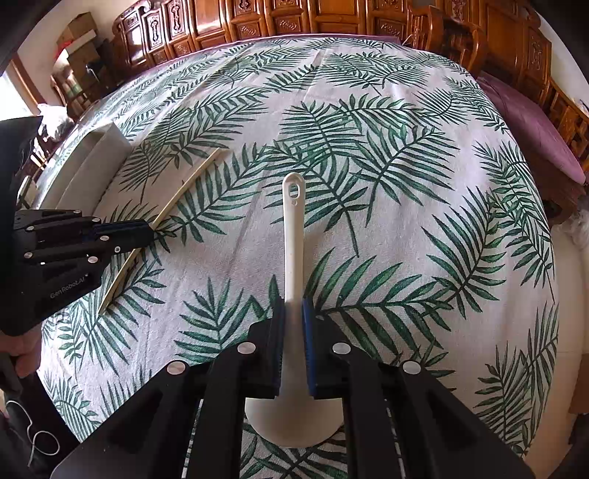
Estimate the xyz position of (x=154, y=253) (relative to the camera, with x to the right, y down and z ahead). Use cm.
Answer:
(-11.3, 0.4, 16.2)

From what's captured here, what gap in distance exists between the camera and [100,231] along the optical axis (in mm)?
119

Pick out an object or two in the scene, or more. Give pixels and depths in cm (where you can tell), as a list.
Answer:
- chopstick [182,189]: 18.2 cm
- white spoon [294,235]: 13.8 cm
- tray [92,162]

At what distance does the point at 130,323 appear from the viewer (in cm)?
13.9

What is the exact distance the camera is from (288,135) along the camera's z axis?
0.638ft

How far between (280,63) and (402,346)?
0.417m

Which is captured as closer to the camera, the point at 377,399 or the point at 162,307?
the point at 377,399

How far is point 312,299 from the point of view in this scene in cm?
13.2

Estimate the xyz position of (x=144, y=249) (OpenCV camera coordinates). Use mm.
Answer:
(-128, 0, 165)

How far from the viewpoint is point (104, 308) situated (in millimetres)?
147

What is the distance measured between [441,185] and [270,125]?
17.1cm

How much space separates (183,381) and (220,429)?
24 mm

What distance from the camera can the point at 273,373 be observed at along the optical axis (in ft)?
0.237

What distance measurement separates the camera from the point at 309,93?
226 mm

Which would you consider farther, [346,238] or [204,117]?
[204,117]

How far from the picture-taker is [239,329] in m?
0.130

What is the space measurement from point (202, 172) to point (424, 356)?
226mm

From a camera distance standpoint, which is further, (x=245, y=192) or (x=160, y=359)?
(x=245, y=192)
